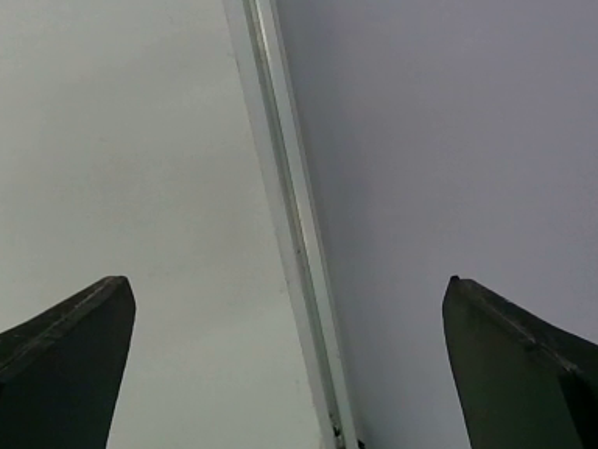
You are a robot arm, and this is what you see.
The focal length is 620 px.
Hey, which is nearer the camera, the surface at (388,245) or the surface at (491,256)? Answer: the surface at (491,256)
Please tell me the depth of the surface at (73,27) as seen from the camera. [m] A rough figure will do. Answer: 0.31 meters
I want to know how far the surface at (525,343) is from the camera. [m] A rough figure will do. Answer: 0.10 meters
How far does the surface at (452,298) lie from the point of view of this shot? [m] A rough figure will do. Answer: 0.14 meters
